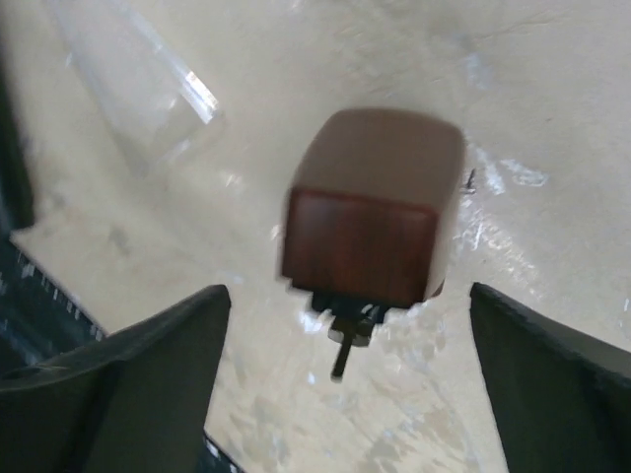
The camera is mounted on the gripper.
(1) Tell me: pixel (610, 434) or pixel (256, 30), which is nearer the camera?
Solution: pixel (610, 434)
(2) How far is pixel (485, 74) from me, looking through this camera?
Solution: 268 mm
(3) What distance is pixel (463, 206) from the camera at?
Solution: 288 mm
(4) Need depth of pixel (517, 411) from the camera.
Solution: 105 mm
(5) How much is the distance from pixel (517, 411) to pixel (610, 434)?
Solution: 42 mm
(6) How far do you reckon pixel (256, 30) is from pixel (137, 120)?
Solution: 109 mm
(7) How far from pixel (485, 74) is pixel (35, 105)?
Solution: 325 mm
